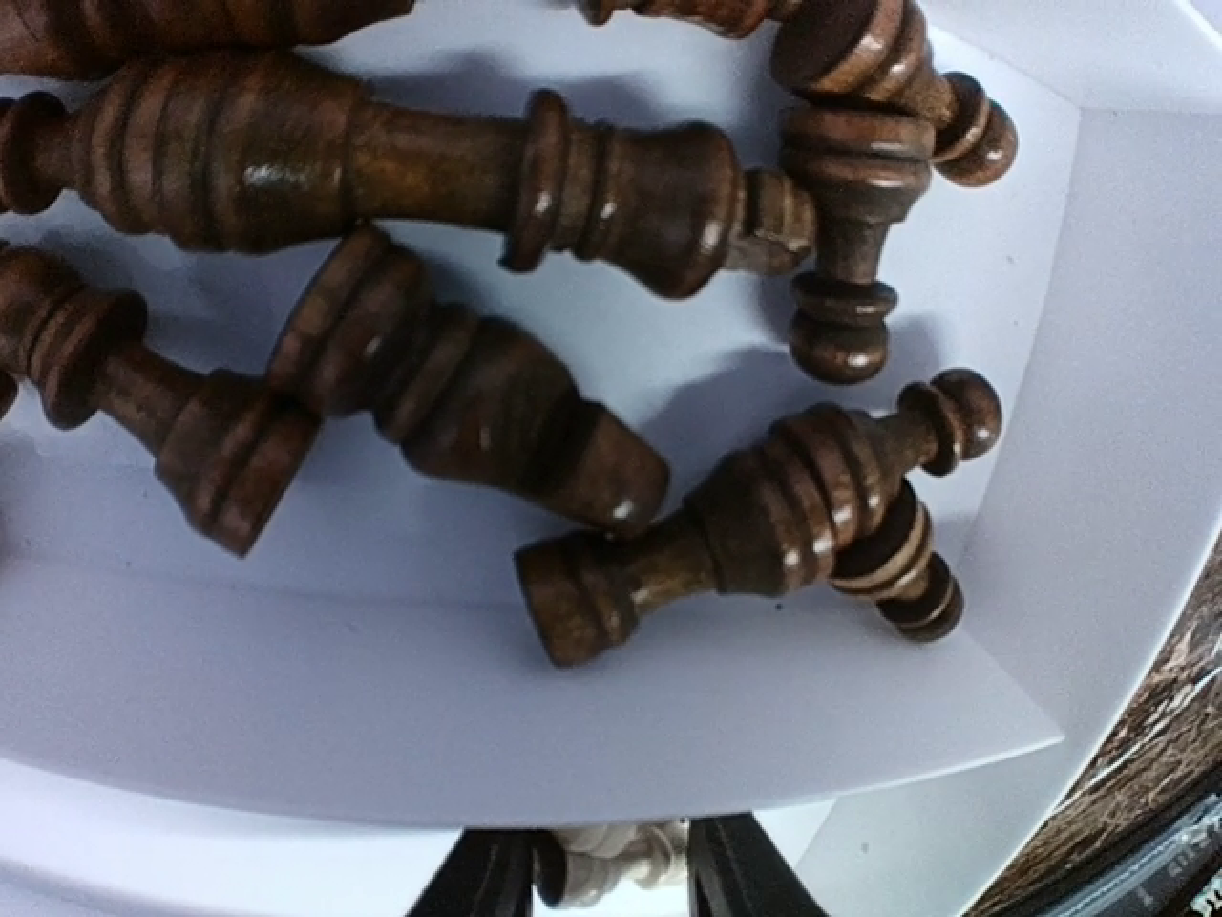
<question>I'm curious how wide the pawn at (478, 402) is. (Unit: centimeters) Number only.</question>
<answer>1.4</answer>
